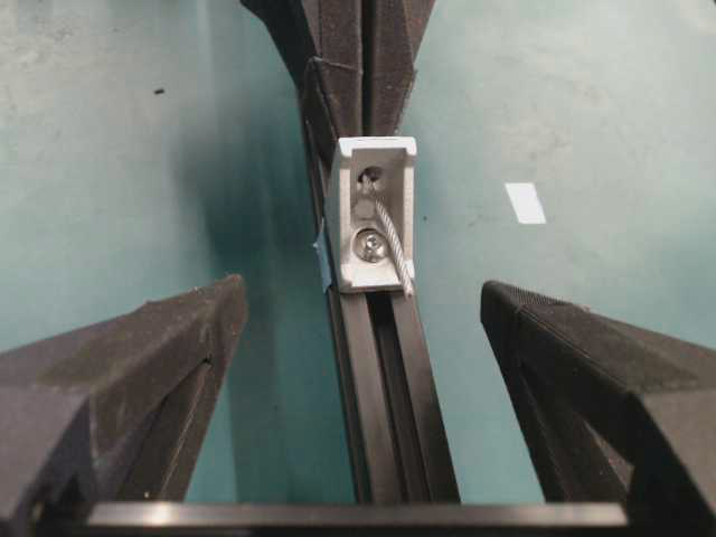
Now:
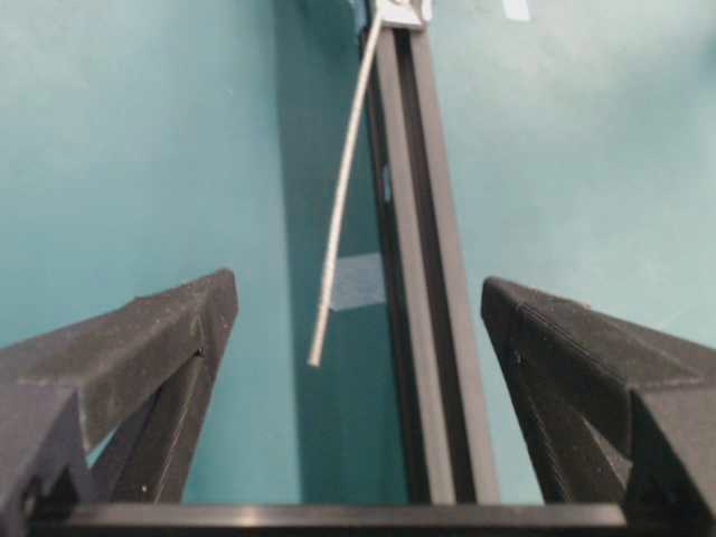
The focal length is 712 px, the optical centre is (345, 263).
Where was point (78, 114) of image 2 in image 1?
out of view
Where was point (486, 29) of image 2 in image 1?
[492, 242]
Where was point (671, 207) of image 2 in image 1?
out of view
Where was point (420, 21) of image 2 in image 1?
[399, 281]
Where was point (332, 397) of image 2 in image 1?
out of view
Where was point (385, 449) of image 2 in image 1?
out of view
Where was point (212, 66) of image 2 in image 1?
hidden
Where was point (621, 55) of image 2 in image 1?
[668, 249]
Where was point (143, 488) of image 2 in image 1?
on the gripper
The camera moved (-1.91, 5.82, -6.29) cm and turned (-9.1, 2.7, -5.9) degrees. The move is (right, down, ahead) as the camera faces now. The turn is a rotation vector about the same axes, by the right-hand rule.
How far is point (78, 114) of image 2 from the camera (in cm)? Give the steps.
In image 1: out of view, so can't triangulate
Estimated depth ≈ 23.9 cm
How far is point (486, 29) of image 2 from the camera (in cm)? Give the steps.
In image 1: (492, 242)
Lens distortion: small
Without the rotation = (492, 242) rotated by (9.1, -2.7, 5.9) degrees = (467, 142)
Disparity in y = 142 - 29 = 113 px
Pixels from centre = 142 - 263 = -121 px
Depth = (focal length · move down - pixels from centre · move ahead) / disparity = (712 · 5.82 - (-121) · (-6.29)) / 113 = (4143.84 - 761.09) / 113 = 3382.75 / 113 = 29.9 cm
